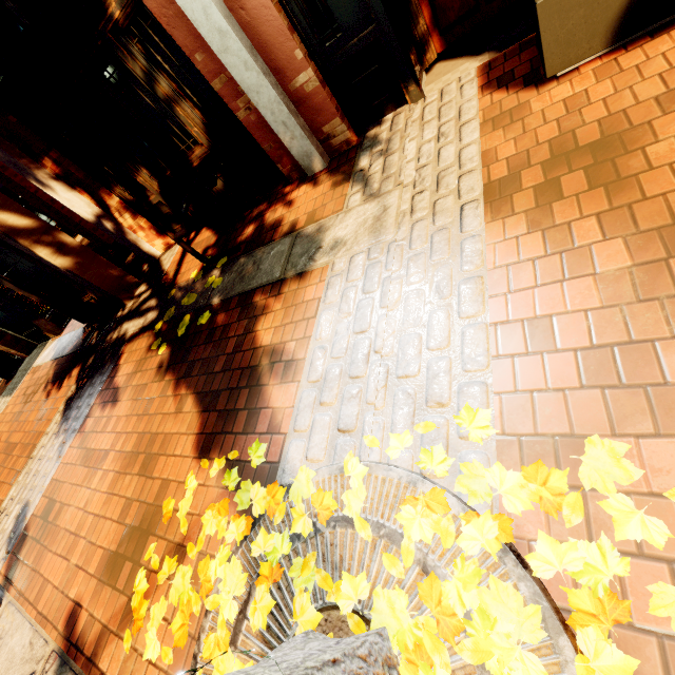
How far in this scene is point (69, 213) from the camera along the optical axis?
998 centimetres

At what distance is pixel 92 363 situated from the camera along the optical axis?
5426 millimetres

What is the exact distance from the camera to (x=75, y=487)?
3.65m

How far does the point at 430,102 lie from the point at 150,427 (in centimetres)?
429

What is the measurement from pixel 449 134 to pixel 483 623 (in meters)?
3.29

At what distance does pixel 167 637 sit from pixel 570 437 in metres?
2.48

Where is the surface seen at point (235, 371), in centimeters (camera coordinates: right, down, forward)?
(-90, 30, 299)

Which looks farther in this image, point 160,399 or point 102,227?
point 102,227

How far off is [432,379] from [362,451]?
56 centimetres

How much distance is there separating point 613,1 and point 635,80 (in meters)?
0.50

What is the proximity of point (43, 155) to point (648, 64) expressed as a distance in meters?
6.88

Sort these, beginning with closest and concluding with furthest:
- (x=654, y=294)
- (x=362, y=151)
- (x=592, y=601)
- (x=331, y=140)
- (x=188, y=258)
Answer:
(x=592, y=601) → (x=654, y=294) → (x=362, y=151) → (x=331, y=140) → (x=188, y=258)

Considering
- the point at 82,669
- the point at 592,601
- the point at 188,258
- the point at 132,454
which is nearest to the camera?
the point at 592,601

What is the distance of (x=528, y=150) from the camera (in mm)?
2322

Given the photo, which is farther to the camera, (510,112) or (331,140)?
(331,140)

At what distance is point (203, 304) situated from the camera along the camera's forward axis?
4.09 m

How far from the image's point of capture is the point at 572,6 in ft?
7.02

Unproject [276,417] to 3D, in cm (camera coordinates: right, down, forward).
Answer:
(-43, 57, 241)

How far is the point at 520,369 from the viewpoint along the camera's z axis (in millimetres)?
1616

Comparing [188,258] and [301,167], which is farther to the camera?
[188,258]

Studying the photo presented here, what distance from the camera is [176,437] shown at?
9.89ft

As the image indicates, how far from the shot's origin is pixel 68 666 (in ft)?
7.61

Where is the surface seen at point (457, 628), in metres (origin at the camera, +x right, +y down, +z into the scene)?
(0.44, 1.07, 1.25)
